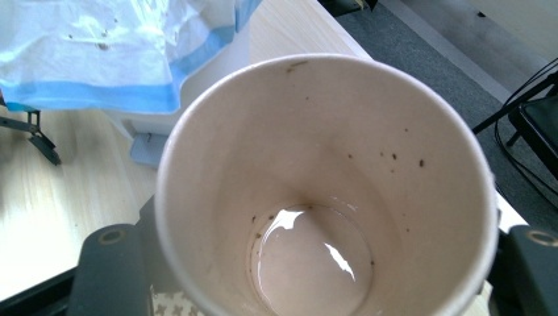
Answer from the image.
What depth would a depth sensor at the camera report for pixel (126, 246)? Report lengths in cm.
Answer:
I'd estimate 6 cm.
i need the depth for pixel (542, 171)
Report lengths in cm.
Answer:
I'd estimate 119 cm.
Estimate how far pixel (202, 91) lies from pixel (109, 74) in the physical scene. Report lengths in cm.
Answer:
Straight line: 10 cm.
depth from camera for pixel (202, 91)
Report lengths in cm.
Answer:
It's roughly 27 cm from the lens.
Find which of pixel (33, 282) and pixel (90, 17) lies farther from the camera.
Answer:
I think pixel (33, 282).
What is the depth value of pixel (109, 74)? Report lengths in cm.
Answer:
It's roughly 18 cm from the lens.
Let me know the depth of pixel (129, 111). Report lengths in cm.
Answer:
Somewhere near 20 cm.
